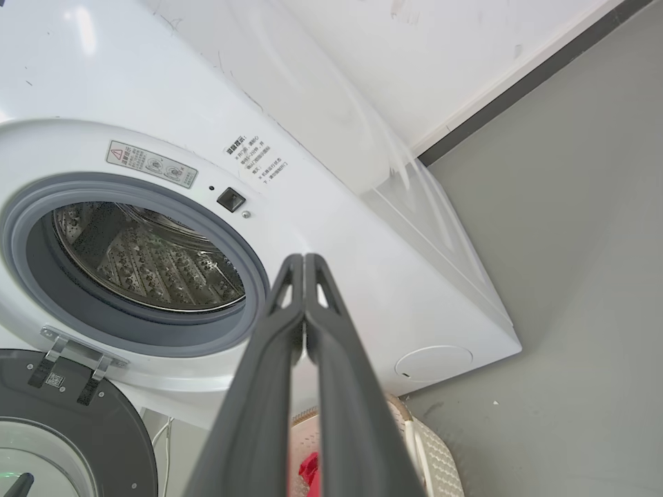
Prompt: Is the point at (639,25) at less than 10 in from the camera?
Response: No

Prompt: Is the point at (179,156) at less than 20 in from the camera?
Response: Yes

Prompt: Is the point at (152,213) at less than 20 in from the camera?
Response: No

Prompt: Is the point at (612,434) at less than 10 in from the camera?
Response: No

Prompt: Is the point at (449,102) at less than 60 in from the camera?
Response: Yes

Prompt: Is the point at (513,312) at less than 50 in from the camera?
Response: Yes

